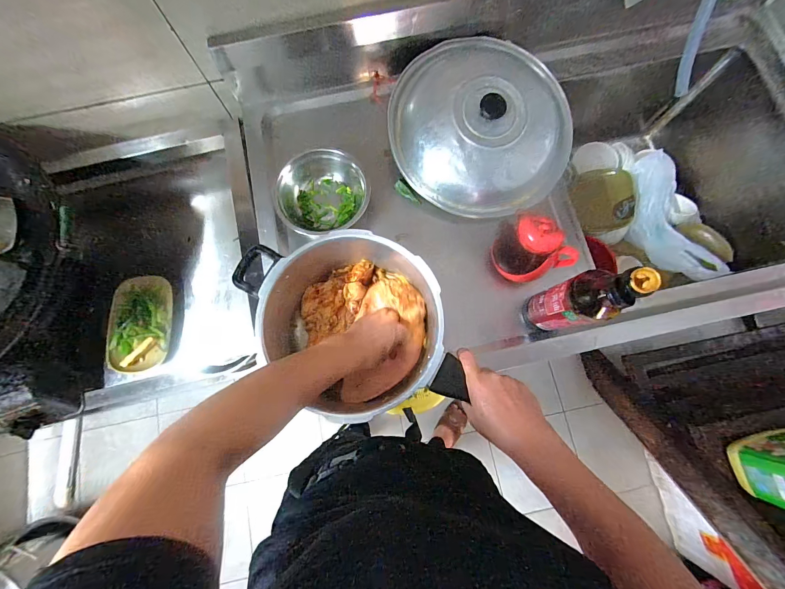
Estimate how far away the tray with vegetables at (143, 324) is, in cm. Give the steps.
Endpoints: (144, 275), (134, 373)
True span ≈ 20.5 cm
Apparent span = √((144 − 134)² + (373 − 275)²) = 99 px
Focal length ≈ 330 px
Depth = focal length × true span ÷ apparent span = 330 × 20.5 ÷ 99 = 68.3 cm
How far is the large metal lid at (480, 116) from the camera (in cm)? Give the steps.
Endpoints: (387, 127), (572, 127)
True span ≈ 33.1 cm
Apparent span = 572 − 387 = 185 px
Depth = focal length × true span ÷ apparent span = 330 × 33.1 ÷ 185 = 59.0 cm
